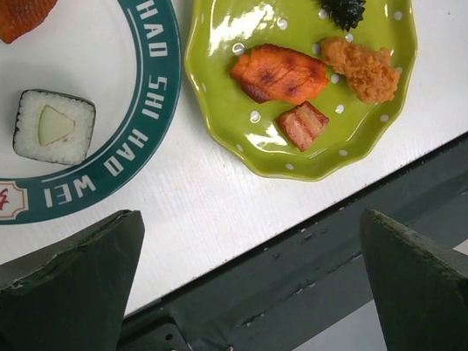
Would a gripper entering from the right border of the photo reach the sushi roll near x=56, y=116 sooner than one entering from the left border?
no
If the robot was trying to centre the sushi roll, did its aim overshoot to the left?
no
